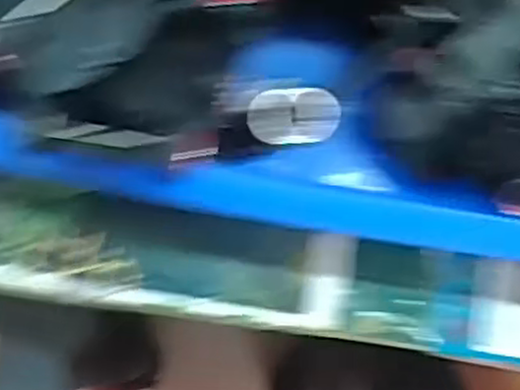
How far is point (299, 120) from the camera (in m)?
0.292
